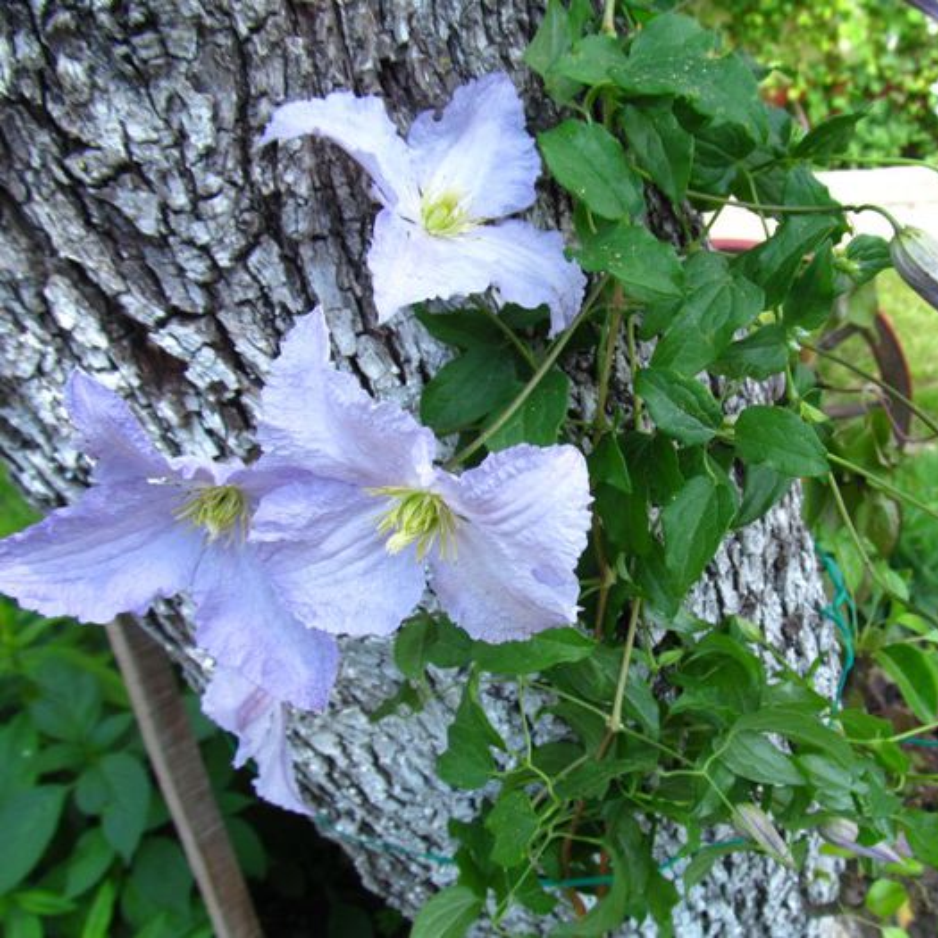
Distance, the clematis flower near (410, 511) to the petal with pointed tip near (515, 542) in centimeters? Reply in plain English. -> They're about 4.3 cm apart.
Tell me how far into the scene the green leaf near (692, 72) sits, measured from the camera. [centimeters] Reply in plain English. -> Depth: 52.9 cm.
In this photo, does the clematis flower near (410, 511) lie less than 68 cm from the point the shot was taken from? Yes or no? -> yes
